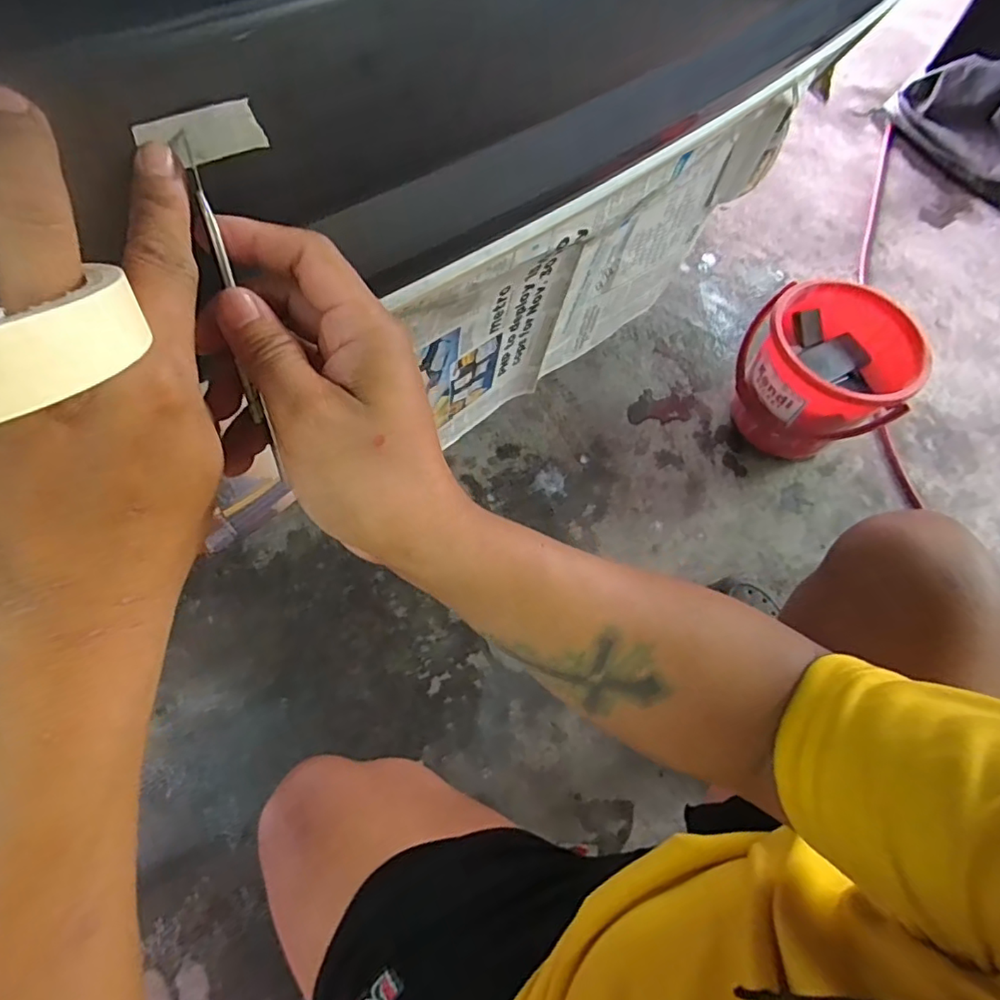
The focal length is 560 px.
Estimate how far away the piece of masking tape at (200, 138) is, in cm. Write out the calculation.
Opposite edges: (137, 146), (255, 115)
Actual size ≈ 4.5 cm
Apparent size = √((255 − 137)² + (146 − 115)²) = 122 px
Depth = focal length × actual size ÷ apparent size = 560 × 4.5 ÷ 122 = 20.7 cm
